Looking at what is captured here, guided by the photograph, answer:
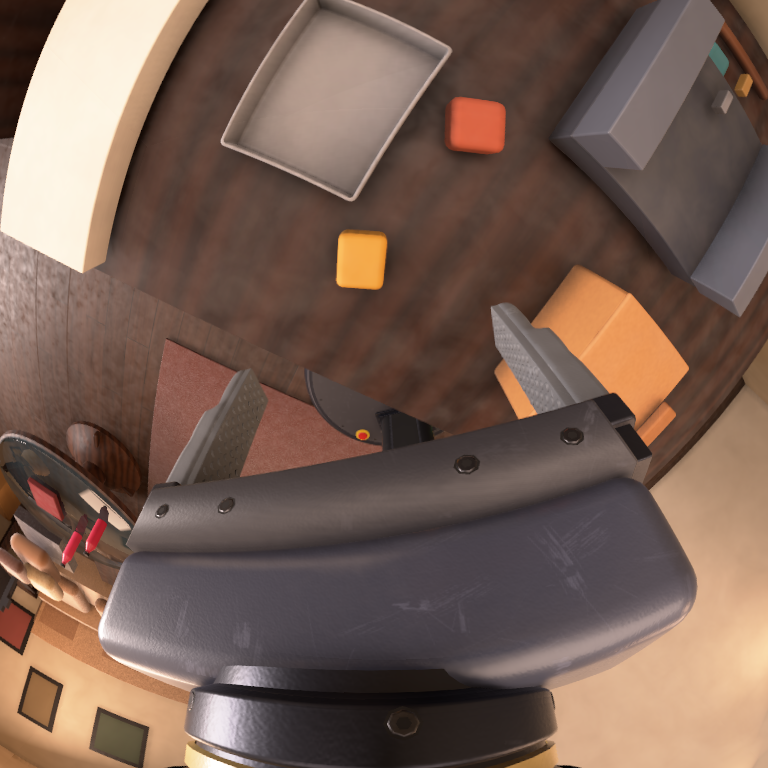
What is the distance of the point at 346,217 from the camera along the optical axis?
0.921ft

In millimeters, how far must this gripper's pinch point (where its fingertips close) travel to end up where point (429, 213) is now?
190

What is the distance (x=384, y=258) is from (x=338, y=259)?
0.124 feet

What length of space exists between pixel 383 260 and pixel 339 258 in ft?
0.119

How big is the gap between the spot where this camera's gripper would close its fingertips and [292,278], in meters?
0.193

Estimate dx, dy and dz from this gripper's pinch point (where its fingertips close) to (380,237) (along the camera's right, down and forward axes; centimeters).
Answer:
(0.3, -10.5, 11.0)

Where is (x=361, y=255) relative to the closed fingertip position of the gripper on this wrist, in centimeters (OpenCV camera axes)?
(-1.3, -9.2, 11.6)

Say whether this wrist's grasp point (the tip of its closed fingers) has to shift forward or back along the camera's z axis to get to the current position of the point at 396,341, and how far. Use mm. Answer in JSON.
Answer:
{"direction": "forward", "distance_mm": 194}

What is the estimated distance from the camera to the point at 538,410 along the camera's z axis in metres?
0.108

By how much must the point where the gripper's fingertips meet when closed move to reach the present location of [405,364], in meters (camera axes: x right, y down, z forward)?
(0.028, -0.008, 0.208)

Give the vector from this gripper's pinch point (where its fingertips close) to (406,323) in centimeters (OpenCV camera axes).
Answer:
(2.8, -4.6, 18.3)

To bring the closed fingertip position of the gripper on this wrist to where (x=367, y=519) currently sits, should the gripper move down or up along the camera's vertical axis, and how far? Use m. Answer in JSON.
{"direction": "down", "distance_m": 0.036}

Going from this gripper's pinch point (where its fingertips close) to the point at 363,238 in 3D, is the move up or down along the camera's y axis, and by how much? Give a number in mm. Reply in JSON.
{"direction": "up", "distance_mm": 104}

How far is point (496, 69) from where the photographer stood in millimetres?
204

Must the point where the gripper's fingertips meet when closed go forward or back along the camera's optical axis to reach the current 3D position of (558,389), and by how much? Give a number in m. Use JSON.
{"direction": "back", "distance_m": 0.066}

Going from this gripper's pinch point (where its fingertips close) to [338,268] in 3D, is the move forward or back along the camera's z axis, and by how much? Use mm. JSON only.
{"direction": "forward", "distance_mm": 124}

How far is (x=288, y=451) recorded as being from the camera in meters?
1.606

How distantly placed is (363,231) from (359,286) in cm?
4.8

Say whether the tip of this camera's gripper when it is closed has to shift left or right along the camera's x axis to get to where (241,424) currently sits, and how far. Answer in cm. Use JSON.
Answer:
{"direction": "left", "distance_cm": 5.3}

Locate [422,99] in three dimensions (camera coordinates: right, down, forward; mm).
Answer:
(32, -236, 223)
